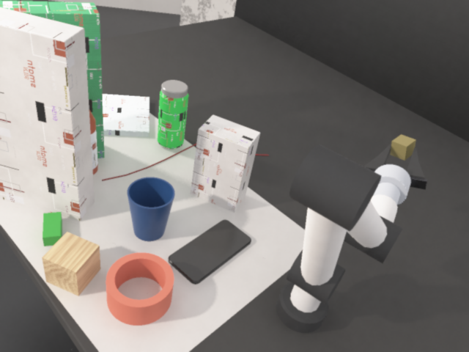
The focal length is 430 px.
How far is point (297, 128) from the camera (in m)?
1.157
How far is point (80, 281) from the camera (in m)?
0.662
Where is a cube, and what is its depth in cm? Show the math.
Pixel: (402, 147)
Endpoints: (391, 143), (412, 151)
Apparent size = √((412 − 391)² + (151 − 143)²) = 22 px
Physical size ≈ 4.2 cm
Distance = focal length × physical size / apparent size = 430 × 4.2 / 22 = 82.1 cm
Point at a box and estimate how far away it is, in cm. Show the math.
Pixel: (223, 162)
Endpoints: (212, 202), (231, 122)
Apparent size = √((231 − 212)² + (202 − 122)²) = 82 px
Physical size ≈ 16.9 cm
Distance = focal length × physical size / apparent size = 430 × 16.9 / 82 = 88.6 cm
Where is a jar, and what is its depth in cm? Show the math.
Pixel: (172, 114)
Endpoints: (170, 148), (175, 79)
Apparent size = √((175 − 170)² + (148 − 79)²) = 69 px
Physical size ≈ 15.4 cm
Distance = focal length × physical size / apparent size = 430 × 15.4 / 69 = 96.0 cm
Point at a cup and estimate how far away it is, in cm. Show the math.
Pixel: (150, 196)
Endpoints: (148, 176), (158, 238)
Apparent size = √((158 − 148)² + (238 − 176)²) = 63 px
Physical size ≈ 11.1 cm
Distance = focal length × physical size / apparent size = 430 × 11.1 / 63 = 75.8 cm
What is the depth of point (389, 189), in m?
0.707
